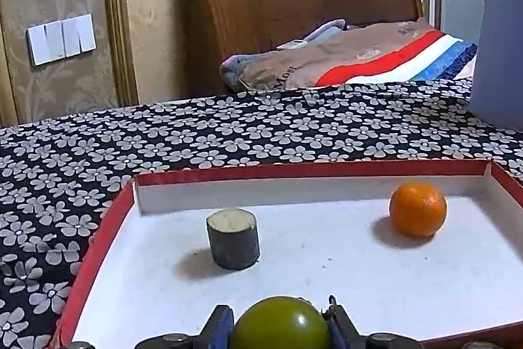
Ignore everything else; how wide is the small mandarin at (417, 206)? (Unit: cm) Around 4.3 centimeters
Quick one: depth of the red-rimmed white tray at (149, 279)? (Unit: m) Around 0.293 meters
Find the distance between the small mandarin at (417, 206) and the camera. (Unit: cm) Around 31.5 centimeters
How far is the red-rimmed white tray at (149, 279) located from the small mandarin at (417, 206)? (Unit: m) Around 0.197 meters
